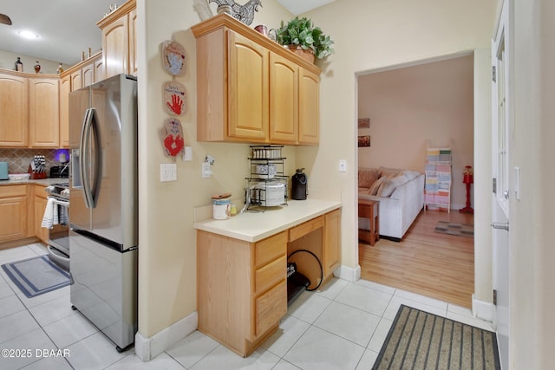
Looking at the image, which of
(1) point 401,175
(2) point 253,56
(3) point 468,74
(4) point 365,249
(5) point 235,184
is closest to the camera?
(2) point 253,56

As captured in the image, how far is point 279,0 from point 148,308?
2984 mm

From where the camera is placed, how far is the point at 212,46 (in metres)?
1.85

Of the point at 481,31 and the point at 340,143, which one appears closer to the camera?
the point at 481,31

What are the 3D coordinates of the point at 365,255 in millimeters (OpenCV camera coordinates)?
(1135, 906, 3494)

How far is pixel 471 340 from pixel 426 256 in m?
1.70

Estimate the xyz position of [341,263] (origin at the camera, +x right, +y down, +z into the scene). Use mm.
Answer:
(672, 832, 2855)

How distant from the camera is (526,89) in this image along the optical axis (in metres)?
0.86

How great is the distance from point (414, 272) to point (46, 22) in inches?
198

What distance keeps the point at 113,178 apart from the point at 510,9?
2.35 meters

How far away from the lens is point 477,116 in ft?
6.93

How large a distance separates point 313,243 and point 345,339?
879mm

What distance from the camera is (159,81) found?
170 centimetres

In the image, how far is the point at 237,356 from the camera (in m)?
1.73

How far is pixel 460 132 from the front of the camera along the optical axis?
20.4 feet

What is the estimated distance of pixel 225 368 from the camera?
163cm

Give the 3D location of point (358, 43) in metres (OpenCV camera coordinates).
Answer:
(0.79, -1.37, 2.62)

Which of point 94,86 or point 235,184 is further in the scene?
point 235,184

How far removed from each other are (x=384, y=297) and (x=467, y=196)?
16.7ft

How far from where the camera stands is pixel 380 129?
7.16 meters

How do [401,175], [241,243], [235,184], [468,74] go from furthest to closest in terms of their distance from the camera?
[468,74] > [401,175] > [235,184] > [241,243]

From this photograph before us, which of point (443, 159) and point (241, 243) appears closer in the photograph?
point (241, 243)

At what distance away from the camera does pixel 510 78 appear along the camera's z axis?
131cm
